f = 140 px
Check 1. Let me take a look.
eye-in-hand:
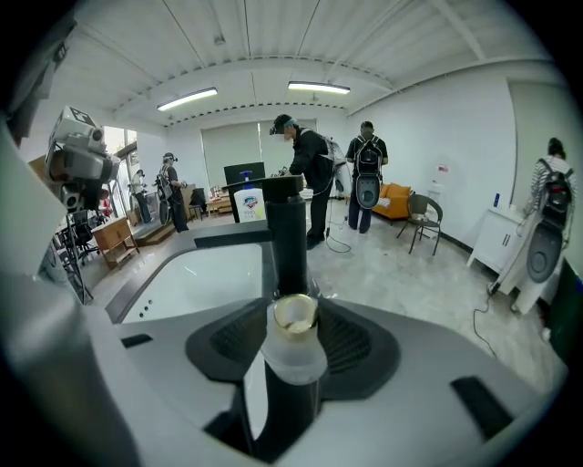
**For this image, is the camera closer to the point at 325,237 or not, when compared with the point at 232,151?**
Yes

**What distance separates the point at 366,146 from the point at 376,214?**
1.66 meters

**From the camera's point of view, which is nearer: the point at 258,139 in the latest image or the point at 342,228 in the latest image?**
The point at 342,228 in the latest image

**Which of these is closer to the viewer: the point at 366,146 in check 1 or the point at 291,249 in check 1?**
The point at 291,249 in check 1

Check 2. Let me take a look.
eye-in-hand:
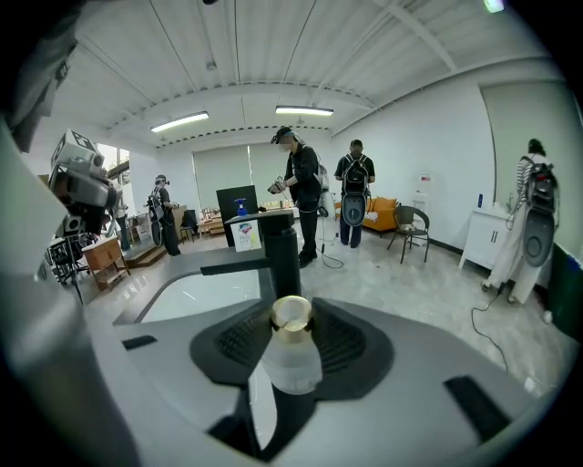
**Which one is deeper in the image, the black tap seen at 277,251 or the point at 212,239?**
The point at 212,239

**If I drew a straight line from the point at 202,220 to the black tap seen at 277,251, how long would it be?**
4.49 meters

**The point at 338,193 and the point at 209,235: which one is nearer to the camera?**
The point at 209,235

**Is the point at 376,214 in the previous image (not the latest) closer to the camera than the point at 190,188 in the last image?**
Yes

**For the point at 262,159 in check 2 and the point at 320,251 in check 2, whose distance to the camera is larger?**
The point at 262,159 in check 2

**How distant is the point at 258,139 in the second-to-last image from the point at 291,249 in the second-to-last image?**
4.31 meters

